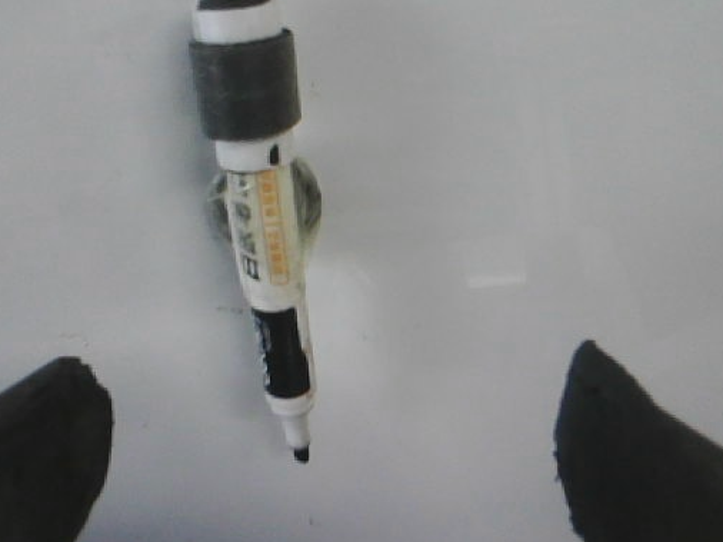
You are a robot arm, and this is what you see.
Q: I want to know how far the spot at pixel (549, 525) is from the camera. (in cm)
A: 28.8 centimetres
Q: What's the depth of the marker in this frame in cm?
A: 16.9 centimetres
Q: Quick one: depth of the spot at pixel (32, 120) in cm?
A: 17.8 centimetres
